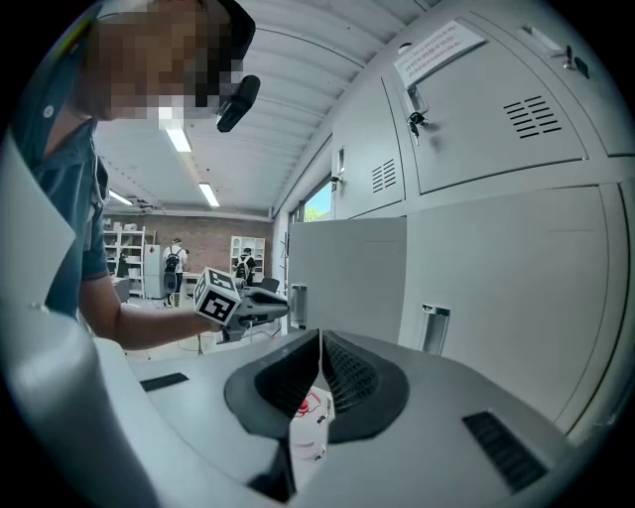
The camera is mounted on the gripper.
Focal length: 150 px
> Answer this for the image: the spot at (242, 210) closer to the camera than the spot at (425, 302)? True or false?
false
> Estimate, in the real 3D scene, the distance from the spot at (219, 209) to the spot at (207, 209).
0.37 metres
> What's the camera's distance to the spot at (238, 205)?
4.10 metres
